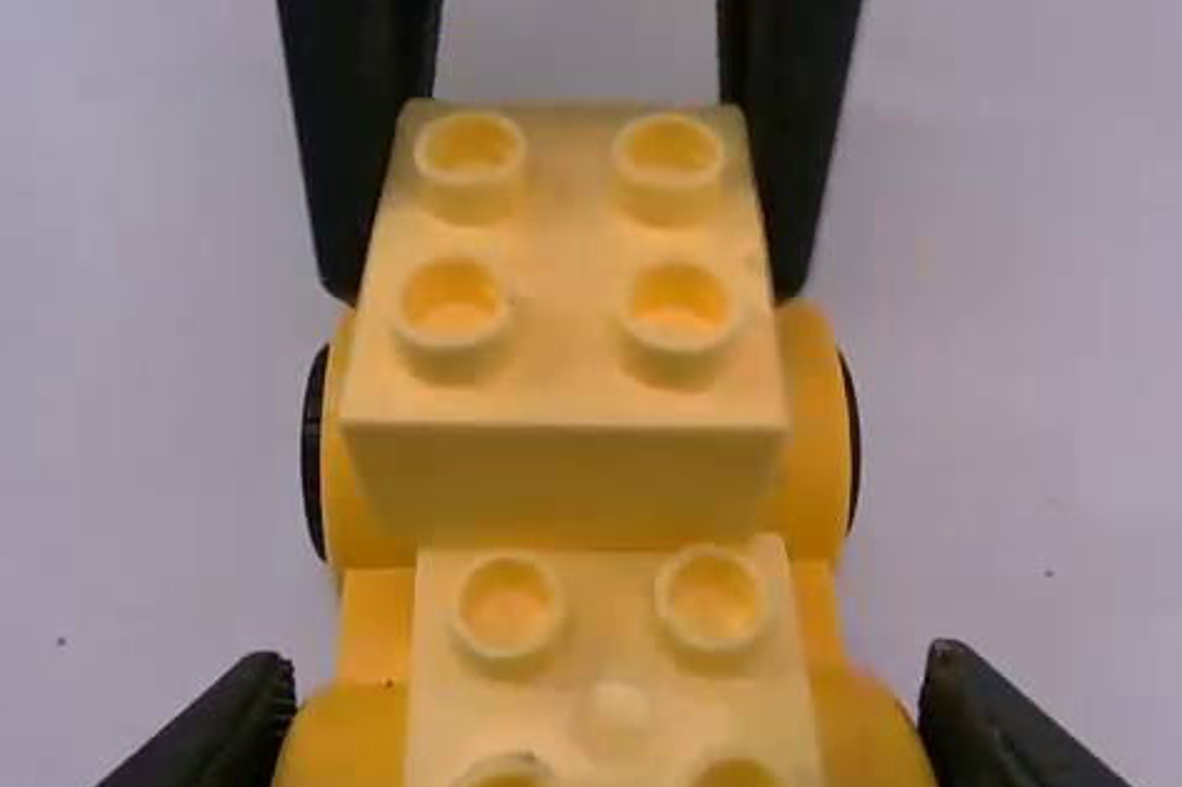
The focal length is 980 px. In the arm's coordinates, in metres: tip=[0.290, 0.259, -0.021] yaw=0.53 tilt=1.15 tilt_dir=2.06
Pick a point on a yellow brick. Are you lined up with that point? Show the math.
Yellow brick: pixel (566, 463)
Spot straight below the gripper: (604, 708)
Gap right in the image: about -0.006 m
Gap up in the image: about 0.008 m
Image right, in the arm's axes = (cos(yaw), sin(yaw)) = (cos(0.53), sin(0.53)) = (0.863, 0.506)
Image up, in the arm's axes = (-sin(yaw), cos(yaw)) = (-0.506, 0.863)
Move = gap right * image right + gap up * image up = -0.006 * (0.863, 0.506) + 0.008 * (-0.506, 0.863) = (-0.009, 0.004) m
New position = tip + move = (0.290, 0.259) + (-0.009, 0.004) = (0.281, 0.263) m
Distance to move = sqrt((-0.009)^2 + 0.004^2) = 0.010 m
Lined up (within 0.02 m)? 0.010 < 0.02, so yes
